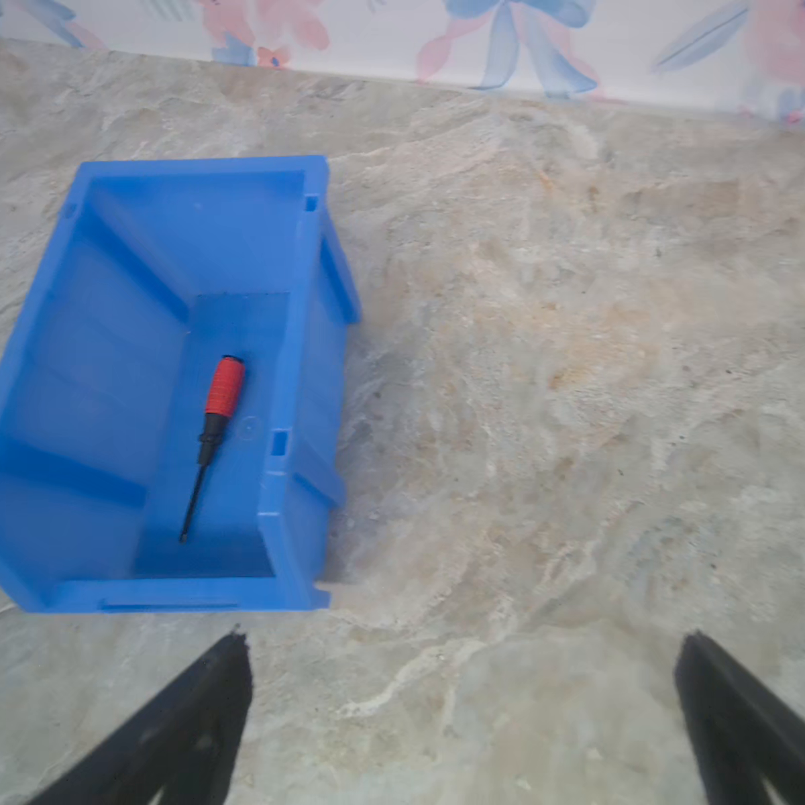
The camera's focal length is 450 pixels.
Input: How far must the end effector move forward until its tips are level with the screwdriver located at (229, 376), in centimetres?
Output: 24.0 centimeters
Input: Need the left-right offset of the blue bin located at (193, 266) wrt the fingertips. In centimetres, please.
Output: Left: 20.3 centimeters
Input: Left or right of the claw is the screwdriver located at (229, 376)?
Output: Left
Input: Checking: how far is the blue bin located at (193, 266) from my camera right now, in centimetres?
Output: 34.1 centimeters
